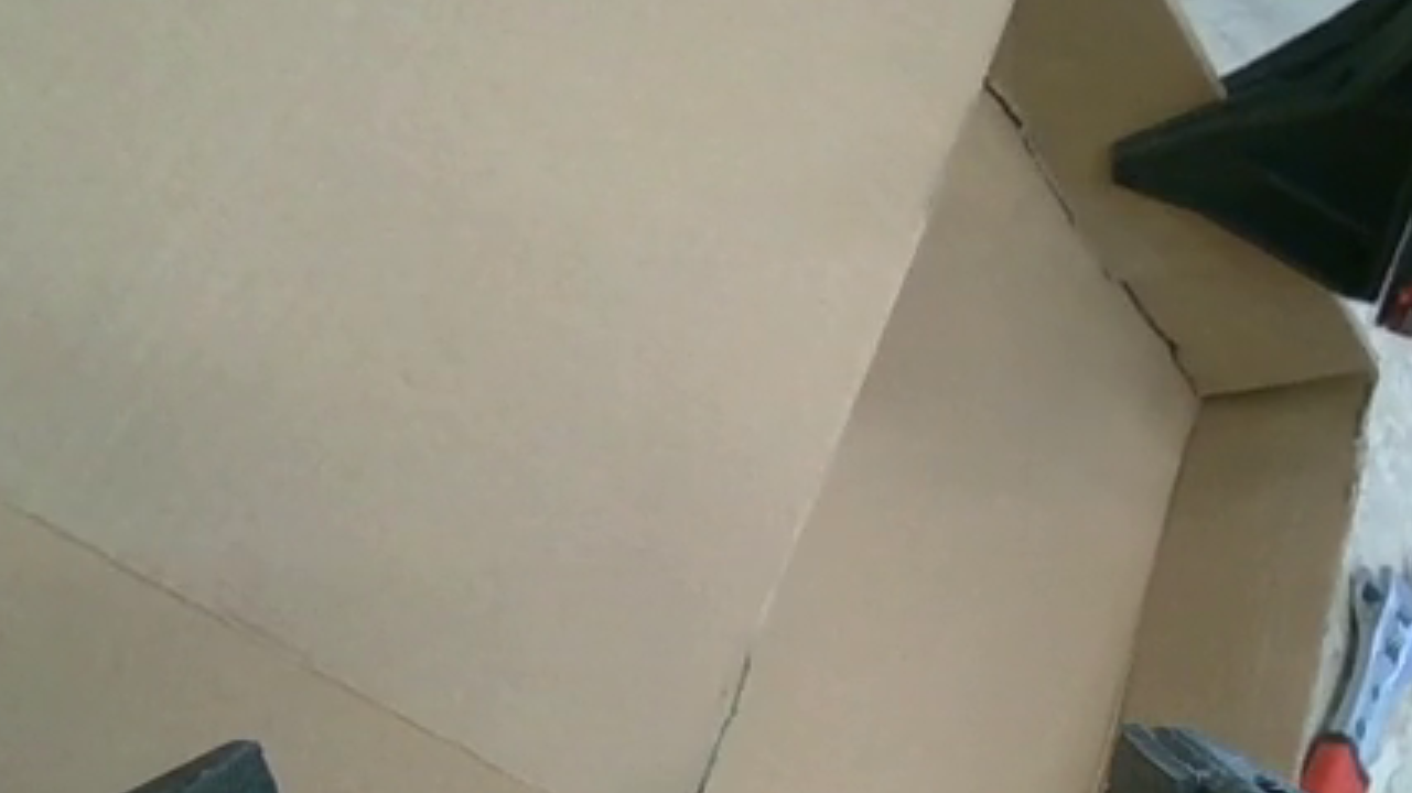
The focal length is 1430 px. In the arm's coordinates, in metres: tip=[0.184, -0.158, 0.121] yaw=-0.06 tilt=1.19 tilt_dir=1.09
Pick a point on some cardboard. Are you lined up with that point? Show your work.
Cardboard: pixel (193, 206)
Going straight down, the gripper lands at: (381, 750)
Error right in the image ≈ -0.028 m
Error up in the image ≈ 0.071 m
Image right, in the arm's axes = (cos(yaw), sin(yaw)) = (cos(-0.06), sin(-0.06)) = (0.998, -0.060)
Image up, in the arm's axes = (-sin(yaw), cos(yaw)) = (0.060, 0.998)
Move = error right × image right + error up × image up = -0.028 × (0.998, -0.060) + 0.071 × (0.060, 0.998) = (-0.024, 0.073) m
New position = tip + move = (0.184, -0.158) + (-0.024, 0.073) = (0.160, -0.085) m
Distance to move = √((-0.024)² + 0.073²) = 0.077 m
Lined up (within 0.02 m)? 0.077 ≥ 0.02, so no
